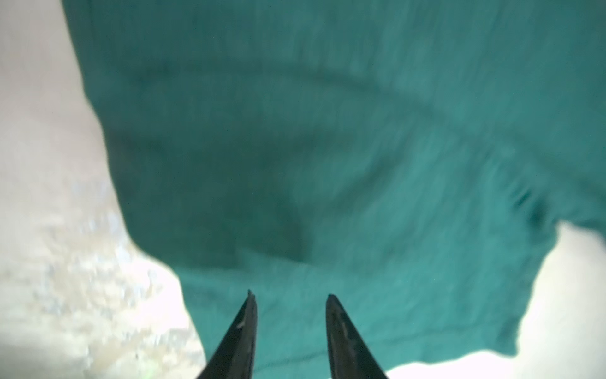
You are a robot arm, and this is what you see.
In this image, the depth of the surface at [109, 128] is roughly 4 in.
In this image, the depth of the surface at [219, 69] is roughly 3 in.
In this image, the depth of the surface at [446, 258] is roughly 5 in.
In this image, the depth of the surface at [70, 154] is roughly 4 in.
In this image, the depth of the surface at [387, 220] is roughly 4 in.
